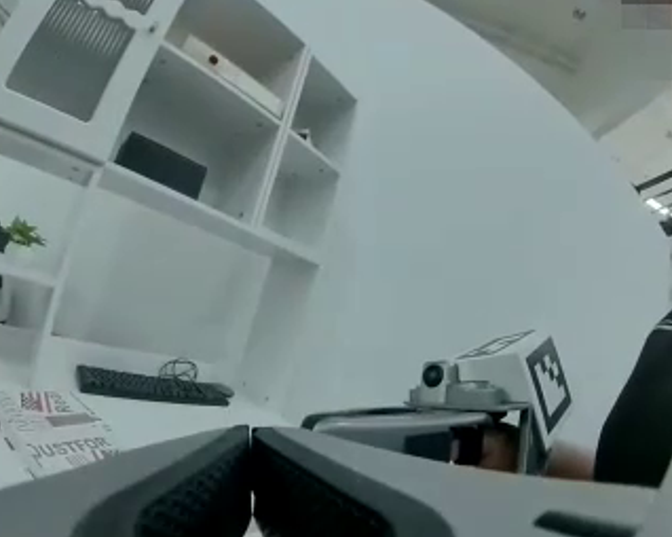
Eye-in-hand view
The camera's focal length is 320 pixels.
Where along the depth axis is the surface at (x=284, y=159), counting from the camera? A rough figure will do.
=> 1010 millimetres.
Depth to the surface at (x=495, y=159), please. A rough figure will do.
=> 1245 millimetres.
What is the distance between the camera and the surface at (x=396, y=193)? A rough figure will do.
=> 1147 millimetres.
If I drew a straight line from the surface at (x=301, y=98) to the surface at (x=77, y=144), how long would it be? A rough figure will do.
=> 832 millimetres.
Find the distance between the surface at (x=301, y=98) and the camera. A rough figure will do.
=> 1084 millimetres.
